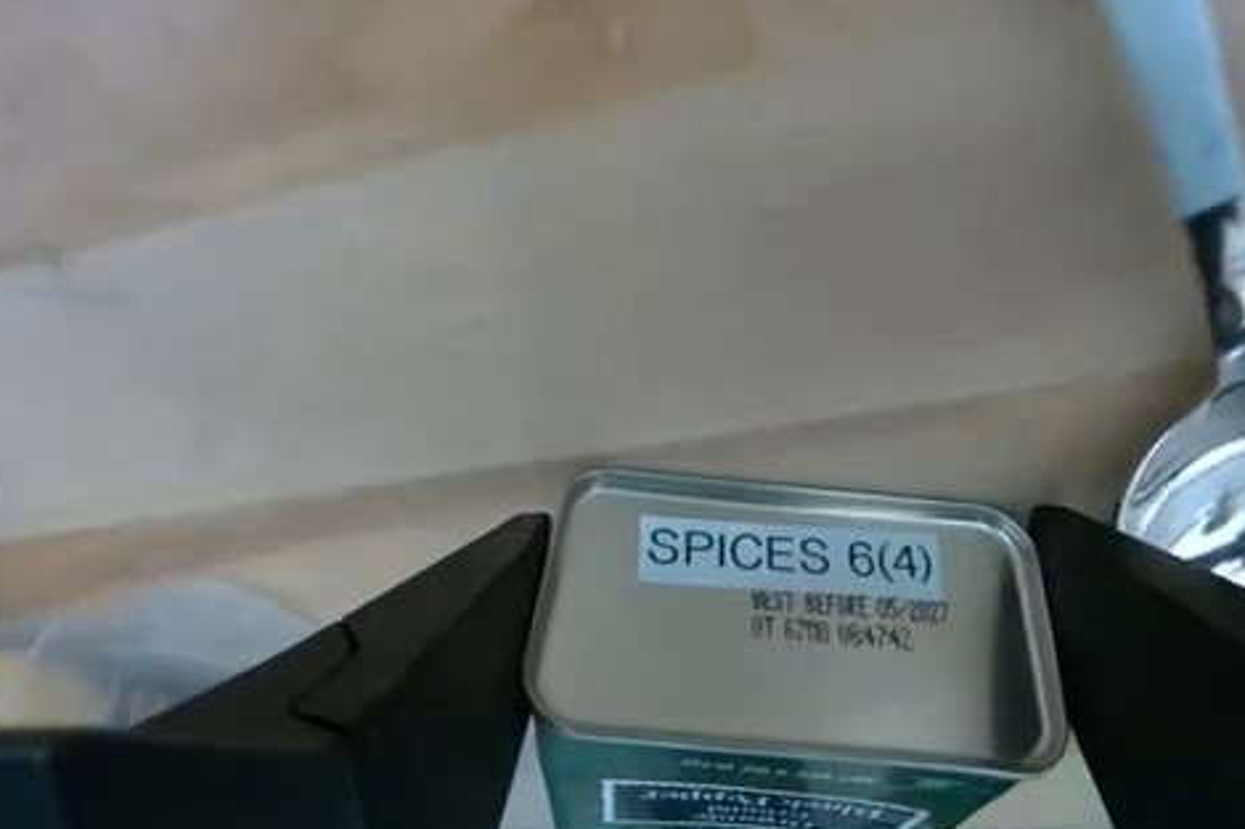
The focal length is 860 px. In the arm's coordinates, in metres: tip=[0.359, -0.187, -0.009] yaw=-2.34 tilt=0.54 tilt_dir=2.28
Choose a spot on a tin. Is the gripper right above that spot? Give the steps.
Tin: pixel (793, 682)
Where the gripper would land: (788, 544)
Error right in the picture ≈ -0.001 m
Error up in the picture ≈ 0.008 m, after correcting for the viewing angle (in raw pixels, the point is below the landing spot)
Picture right, in the arm's axes = (cos(yaw), sin(yaw)) = (cos(-2.34), sin(-2.34)) = (-0.696, -0.718)
Picture up, in the arm's axes = (-sin(yaw), cos(yaw)) = (0.718, -0.696)
Move = error right · picture right + error up · picture up = -0.001 · (-0.696, -0.718) + 0.008 · (0.718, -0.696) = (0.006, -0.005) m
Target = tip + move = (0.359, -0.187) + (0.006, -0.005) = (0.365, -0.192) m
Distance to move = √(0.006² + (-0.005)²) = 0.008 m
Lined up (within 0.02 m)? 0.008 < 0.02, so yes
